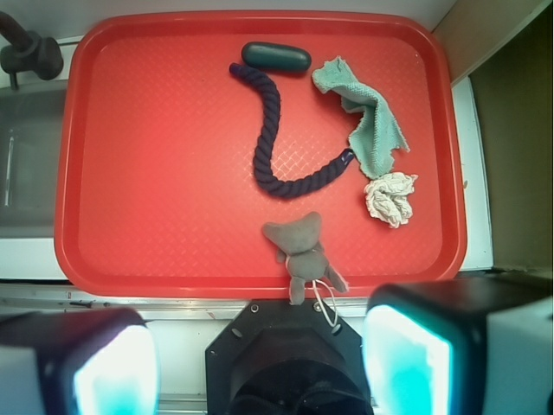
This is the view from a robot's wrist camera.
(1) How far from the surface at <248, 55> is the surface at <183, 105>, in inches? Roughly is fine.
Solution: 3 inches
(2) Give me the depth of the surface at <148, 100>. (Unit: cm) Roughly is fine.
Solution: 30 centimetres
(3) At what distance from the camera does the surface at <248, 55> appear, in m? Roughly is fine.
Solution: 0.29 metres
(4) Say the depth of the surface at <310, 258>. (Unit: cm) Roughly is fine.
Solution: 26 centimetres
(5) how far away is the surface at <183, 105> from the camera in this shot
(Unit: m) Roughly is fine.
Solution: 0.30 metres
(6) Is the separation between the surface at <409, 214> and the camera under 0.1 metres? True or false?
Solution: false
